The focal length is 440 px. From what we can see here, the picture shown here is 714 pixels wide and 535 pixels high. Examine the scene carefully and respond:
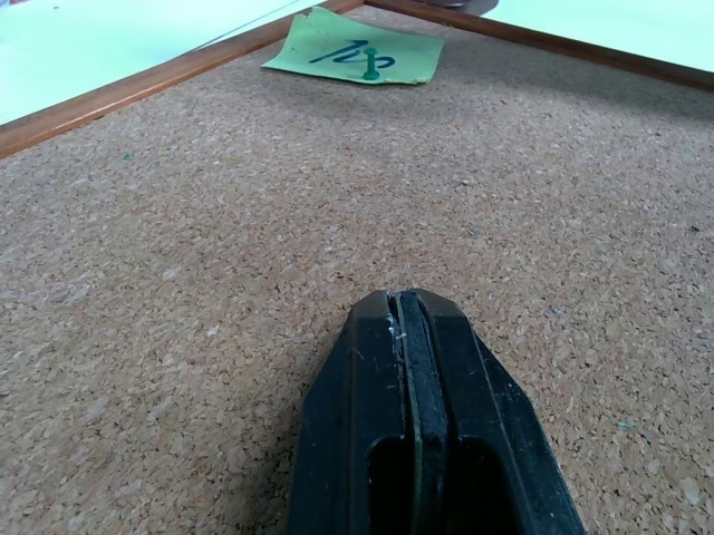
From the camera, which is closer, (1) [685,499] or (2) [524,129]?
(1) [685,499]

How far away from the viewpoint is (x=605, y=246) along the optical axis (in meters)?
0.131

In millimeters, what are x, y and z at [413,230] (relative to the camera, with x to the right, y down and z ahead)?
(17, -12, 134)

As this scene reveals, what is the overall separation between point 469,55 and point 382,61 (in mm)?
49

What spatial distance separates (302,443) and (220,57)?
0.212m

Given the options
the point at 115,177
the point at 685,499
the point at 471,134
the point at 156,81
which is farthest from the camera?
the point at 156,81

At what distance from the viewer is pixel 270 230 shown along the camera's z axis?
0.436 feet

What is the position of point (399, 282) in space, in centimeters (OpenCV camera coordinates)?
(1.2, 0.4, 12.0)

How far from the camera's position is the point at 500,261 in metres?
0.126

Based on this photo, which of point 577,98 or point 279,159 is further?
point 577,98

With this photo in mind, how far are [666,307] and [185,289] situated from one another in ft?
0.422

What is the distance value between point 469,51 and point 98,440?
0.238 meters

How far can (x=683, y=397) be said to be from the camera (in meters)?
0.098

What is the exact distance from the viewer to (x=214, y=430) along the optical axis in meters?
0.091

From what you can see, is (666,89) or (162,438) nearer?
(162,438)

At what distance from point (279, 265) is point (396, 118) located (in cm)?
9.3

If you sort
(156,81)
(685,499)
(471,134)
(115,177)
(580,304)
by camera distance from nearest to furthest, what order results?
(685,499)
(580,304)
(115,177)
(471,134)
(156,81)

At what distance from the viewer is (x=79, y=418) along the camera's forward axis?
92mm

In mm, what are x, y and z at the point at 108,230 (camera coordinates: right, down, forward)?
(-75, -12, 131)

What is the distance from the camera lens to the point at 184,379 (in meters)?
0.098

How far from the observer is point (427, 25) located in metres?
0.260

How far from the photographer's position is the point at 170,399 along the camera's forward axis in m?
0.095

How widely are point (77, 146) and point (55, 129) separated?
0.016 m
